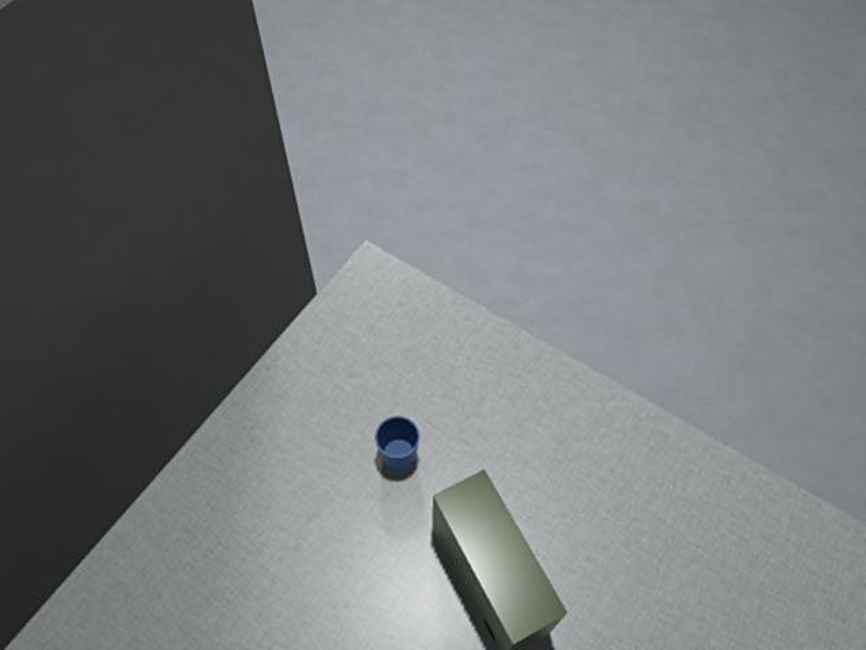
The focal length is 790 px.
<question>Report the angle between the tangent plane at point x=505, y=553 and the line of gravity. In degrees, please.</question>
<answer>90</answer>
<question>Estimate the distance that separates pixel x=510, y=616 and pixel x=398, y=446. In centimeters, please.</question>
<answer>26.2</answer>
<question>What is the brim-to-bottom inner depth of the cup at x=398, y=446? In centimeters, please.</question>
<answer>5.4</answer>
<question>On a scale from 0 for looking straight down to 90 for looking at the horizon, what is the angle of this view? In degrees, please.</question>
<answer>30</answer>
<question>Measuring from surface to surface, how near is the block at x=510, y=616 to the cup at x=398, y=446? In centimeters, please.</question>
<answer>6.9</answer>
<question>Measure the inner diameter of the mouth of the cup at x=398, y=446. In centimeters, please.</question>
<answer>4.5</answer>
